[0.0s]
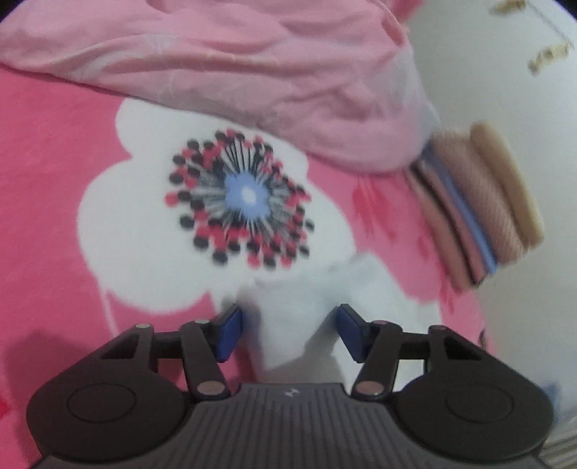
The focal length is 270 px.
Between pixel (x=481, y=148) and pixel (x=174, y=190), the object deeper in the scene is pixel (x=481, y=148).
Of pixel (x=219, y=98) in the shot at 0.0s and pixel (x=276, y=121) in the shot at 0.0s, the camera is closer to pixel (x=219, y=98) in the shot at 0.0s.
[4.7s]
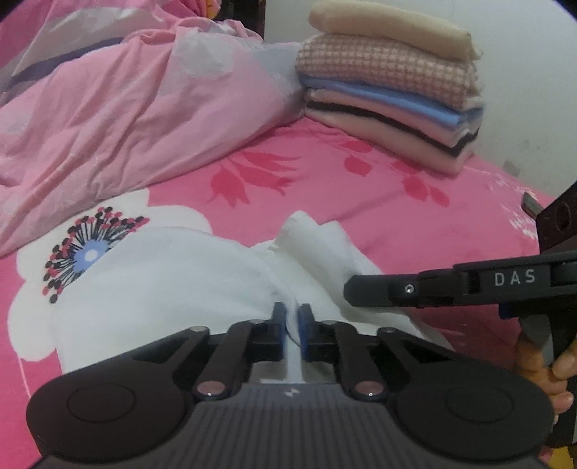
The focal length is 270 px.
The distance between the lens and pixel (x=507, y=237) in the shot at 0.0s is 35.7 centimeters.
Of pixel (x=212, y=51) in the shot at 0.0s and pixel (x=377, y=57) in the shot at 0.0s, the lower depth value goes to pixel (x=212, y=51) in the shot at 0.0s.
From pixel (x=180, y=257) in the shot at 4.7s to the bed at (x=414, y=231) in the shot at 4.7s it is 22.0 centimeters.
